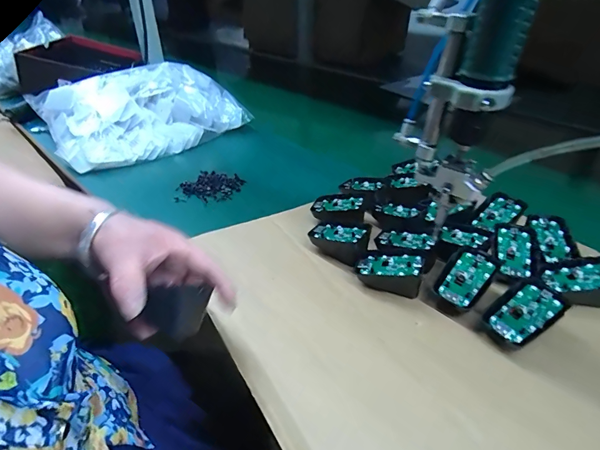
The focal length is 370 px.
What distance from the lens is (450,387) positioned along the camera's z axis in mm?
303

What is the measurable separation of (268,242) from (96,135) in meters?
0.381

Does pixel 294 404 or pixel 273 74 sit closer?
pixel 294 404

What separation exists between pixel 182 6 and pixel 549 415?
202.4 centimetres

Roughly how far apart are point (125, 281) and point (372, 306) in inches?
9.15

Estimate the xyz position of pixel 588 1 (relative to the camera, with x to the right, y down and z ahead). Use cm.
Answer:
(85.8, -66.5, 109.7)

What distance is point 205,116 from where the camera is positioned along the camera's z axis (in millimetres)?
708

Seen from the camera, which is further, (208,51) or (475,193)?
(208,51)

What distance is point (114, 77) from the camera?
71.3 cm

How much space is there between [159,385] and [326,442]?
29.5 centimetres

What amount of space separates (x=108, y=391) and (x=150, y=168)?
39.2 centimetres

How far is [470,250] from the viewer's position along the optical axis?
1.262 feet

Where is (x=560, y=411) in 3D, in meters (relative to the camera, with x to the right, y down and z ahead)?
(0.203, 0.146, 0.287)

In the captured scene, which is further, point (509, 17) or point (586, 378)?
point (586, 378)

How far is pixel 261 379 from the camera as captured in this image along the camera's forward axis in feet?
1.020

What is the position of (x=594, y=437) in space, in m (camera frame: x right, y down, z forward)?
(0.216, 0.156, 0.271)

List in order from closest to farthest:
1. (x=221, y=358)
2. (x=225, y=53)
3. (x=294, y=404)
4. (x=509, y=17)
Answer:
(x=509, y=17)
(x=294, y=404)
(x=221, y=358)
(x=225, y=53)

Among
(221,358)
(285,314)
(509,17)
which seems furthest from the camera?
(221,358)

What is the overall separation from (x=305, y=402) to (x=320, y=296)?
11.3 centimetres

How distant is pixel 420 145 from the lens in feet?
1.010

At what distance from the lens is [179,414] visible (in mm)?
468

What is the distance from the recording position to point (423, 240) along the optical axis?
41.1 centimetres

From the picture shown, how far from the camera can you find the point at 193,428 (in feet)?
1.512
